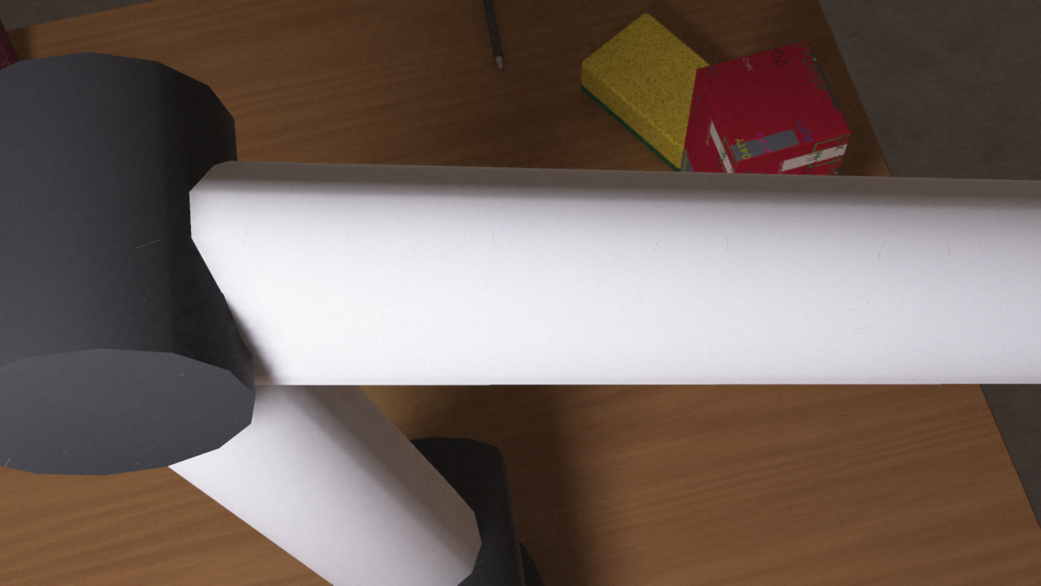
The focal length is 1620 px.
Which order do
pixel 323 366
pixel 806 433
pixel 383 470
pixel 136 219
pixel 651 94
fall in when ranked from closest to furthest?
pixel 136 219 < pixel 323 366 < pixel 383 470 < pixel 806 433 < pixel 651 94

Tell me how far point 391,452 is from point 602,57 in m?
0.525

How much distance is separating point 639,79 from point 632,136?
0.144ft

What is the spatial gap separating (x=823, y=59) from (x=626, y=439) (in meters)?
0.350

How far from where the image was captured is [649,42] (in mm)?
1202

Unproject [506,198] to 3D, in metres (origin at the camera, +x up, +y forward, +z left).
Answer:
(0.033, 0.572, 0.005)

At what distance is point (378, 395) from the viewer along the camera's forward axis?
111.0 centimetres

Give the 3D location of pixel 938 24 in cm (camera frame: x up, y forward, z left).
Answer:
(33.4, 201.5, -52.0)

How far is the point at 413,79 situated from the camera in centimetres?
122.9

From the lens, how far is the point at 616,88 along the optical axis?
1.183 m

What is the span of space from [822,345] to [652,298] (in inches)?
2.72

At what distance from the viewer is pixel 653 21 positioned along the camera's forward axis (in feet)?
3.971

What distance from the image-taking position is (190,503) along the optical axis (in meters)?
1.075

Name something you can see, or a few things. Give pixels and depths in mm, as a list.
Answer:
- sponge [646,85]: 1185 mm

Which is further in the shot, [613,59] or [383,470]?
[613,59]

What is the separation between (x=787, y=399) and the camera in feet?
3.634

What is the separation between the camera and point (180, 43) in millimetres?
1245

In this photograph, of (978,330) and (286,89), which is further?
(286,89)
